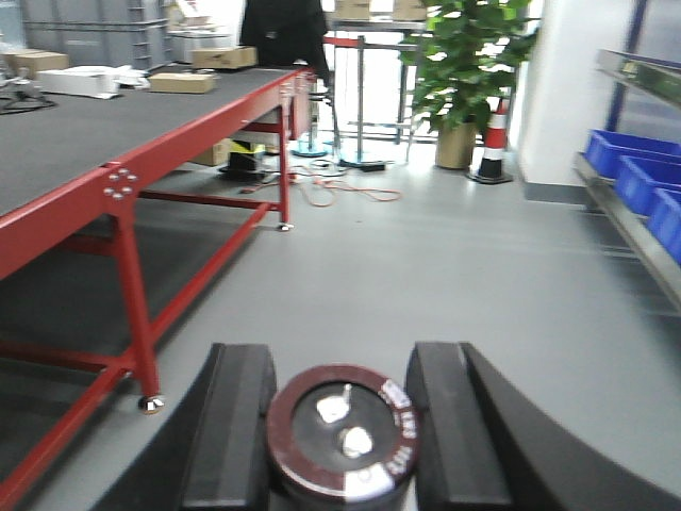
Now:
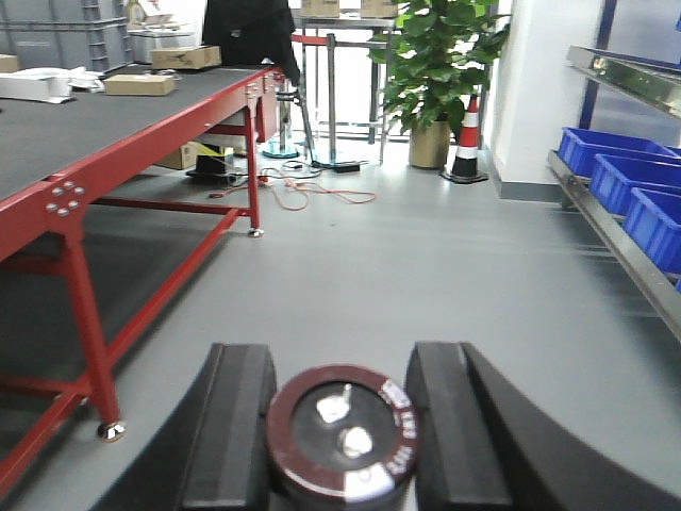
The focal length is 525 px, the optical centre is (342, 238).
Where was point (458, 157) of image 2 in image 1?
[484, 158]
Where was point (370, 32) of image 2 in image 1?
[401, 35]
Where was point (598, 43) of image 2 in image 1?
[628, 47]
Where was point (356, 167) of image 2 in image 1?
[383, 167]
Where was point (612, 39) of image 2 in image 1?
[642, 44]
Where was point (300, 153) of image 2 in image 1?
[328, 152]
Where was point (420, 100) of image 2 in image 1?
[448, 102]
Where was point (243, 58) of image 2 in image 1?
[277, 58]
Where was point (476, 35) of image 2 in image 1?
[505, 38]
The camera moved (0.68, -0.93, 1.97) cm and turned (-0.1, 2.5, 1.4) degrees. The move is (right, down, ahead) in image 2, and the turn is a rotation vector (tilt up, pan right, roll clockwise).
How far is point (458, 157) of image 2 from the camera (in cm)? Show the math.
Match in image 1: (484, 158)
Lens distortion: small
Corrected for the turn = (484, 158) rotated by (0.1, -2.5, -1.4) degrees = (458, 155)
Shift in y = 155 - 157 = -2 px, too small to triangulate
Depth by eye ≈ 339.9 cm
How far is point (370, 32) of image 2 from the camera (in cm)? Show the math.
Match in image 1: (401, 35)
Lens distortion: small
Corrected for the turn = (401, 35) rotated by (0.1, -2.5, -1.4) degrees = (373, 34)
Shift in x = 373 - 370 = 3 px, too small to triangulate
Depth by eye ≈ 363.2 cm
